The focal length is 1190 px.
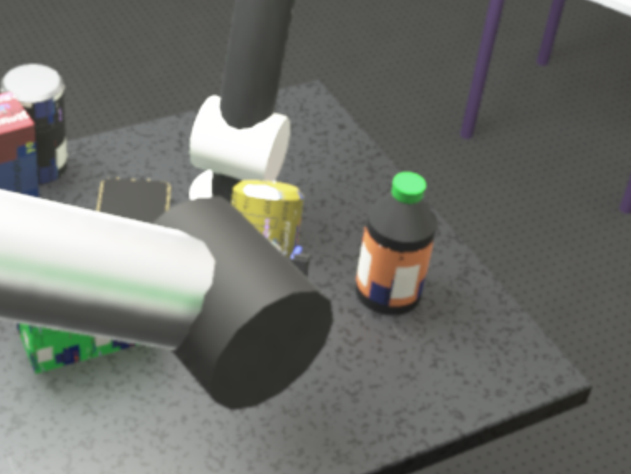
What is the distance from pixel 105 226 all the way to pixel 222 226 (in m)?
0.09

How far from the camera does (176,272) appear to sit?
0.79 metres

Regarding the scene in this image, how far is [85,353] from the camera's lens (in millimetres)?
1130

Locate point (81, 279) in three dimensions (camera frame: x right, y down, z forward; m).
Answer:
(-0.148, 0.027, 0.750)

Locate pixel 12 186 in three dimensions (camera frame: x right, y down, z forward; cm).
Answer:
(-30.2, -5.0, 117.6)

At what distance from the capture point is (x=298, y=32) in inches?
114.20

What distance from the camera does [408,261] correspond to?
1.17m

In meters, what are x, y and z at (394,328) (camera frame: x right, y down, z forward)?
(0.080, 0.092, 1.209)

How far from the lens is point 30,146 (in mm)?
1157

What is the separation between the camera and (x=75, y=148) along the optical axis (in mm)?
1369

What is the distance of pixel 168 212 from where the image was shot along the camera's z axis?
840 mm

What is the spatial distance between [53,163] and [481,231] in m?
1.28

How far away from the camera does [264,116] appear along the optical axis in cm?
120.3

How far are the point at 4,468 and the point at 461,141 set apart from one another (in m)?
1.75

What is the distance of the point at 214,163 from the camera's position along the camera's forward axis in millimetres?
1220
